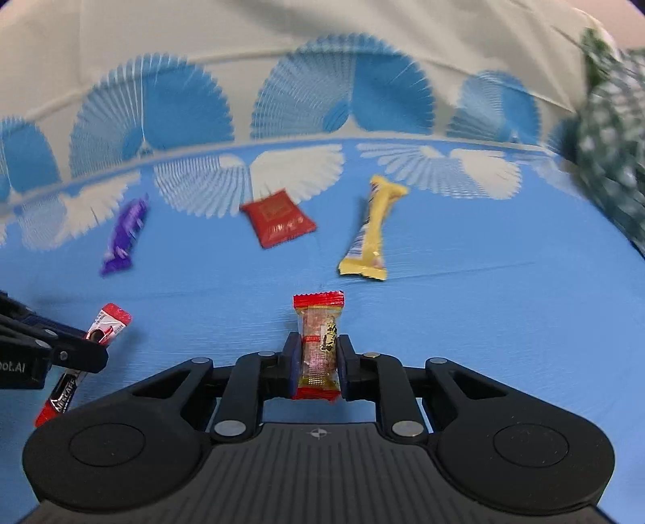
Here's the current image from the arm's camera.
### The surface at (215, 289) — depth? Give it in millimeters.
Around 233 millimeters

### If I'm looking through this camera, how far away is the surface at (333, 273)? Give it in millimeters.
Around 245 millimeters

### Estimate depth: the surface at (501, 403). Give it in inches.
Around 2.3 inches

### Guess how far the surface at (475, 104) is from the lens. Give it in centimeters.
Around 37.9 centimeters

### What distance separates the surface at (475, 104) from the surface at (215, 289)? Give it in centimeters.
Around 45.5 centimeters

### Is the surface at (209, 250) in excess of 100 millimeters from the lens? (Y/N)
Y

